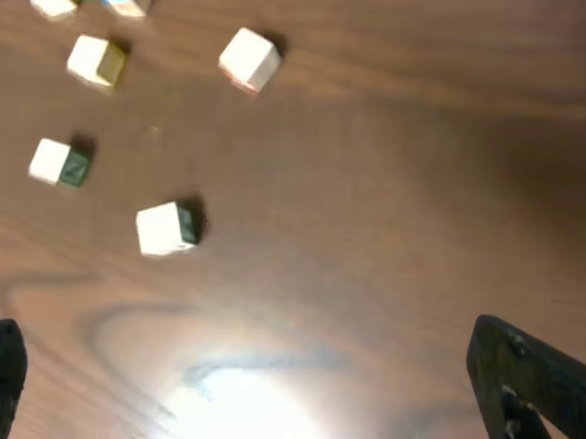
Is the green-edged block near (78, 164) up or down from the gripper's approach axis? For pointing at the green-edged block near (78, 164), the required vertical shift in the gripper's own frame is down.
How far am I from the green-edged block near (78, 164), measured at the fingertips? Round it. Measured at the fingertips, my distance to the green-edged block near (78, 164) is 31 cm.
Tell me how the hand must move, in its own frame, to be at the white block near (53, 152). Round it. In the end effector's own frame, reaching the white block near (53, 152) takes a move of 15 cm left, 5 cm down and 27 cm forward.
